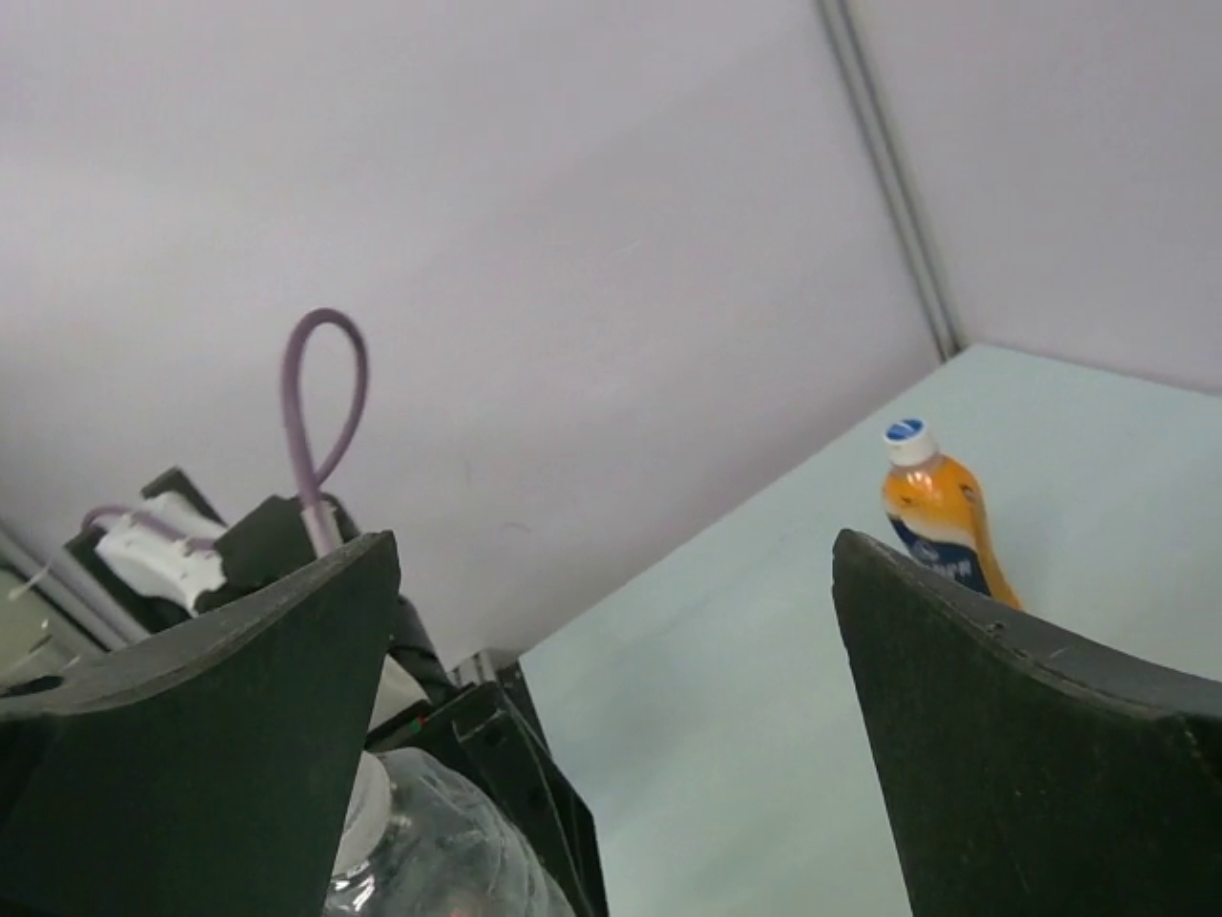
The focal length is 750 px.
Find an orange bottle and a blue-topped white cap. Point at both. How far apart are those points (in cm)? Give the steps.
Orange bottle: at (930, 495), depth ≈ 49.2 cm
Blue-topped white cap: at (909, 440), depth ≈ 48.5 cm
Gap across the image ≈ 4.0 cm
Depth gap = 49.2 - 48.5 = 0.7 cm
Distance = √(gap across the image² + depth gap²) = √(4.0² + 0.7²) = 4.1 cm
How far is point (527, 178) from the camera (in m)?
0.79
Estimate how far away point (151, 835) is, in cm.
7.3
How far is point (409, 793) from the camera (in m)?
0.21
